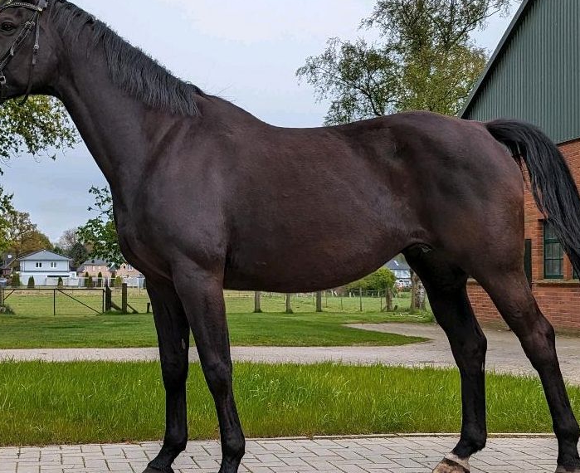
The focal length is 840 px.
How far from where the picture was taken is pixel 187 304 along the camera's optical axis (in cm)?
453

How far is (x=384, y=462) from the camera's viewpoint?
5.48m

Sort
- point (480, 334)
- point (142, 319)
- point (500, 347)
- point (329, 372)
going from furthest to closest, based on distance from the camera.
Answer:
1. point (142, 319)
2. point (500, 347)
3. point (329, 372)
4. point (480, 334)

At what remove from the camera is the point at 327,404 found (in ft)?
24.0

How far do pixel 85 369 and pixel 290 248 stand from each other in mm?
5360

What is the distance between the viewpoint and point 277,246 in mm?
4821

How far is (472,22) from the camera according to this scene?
3495 centimetres

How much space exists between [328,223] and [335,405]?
112 inches

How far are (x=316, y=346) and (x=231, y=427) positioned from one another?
38.6 ft

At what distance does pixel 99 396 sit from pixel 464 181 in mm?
3973

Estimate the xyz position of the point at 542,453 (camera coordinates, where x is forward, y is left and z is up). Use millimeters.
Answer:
(5813, -1756, -1511)

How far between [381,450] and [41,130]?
84.1 feet

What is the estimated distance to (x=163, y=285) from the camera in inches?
193

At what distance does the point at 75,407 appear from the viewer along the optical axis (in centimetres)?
692

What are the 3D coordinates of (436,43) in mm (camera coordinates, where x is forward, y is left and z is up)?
(34925, -6092, 8046)

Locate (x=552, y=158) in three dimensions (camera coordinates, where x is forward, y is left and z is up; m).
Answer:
(5.36, -1.68, 0.50)

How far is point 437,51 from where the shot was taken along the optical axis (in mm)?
32175

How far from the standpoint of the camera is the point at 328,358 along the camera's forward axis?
43.3ft

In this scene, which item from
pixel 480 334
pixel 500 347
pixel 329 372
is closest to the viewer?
pixel 480 334

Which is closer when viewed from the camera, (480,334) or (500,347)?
(480,334)

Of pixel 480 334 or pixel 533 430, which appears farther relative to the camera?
pixel 533 430

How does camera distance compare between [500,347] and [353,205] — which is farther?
[500,347]

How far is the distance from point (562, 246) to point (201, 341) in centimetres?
238
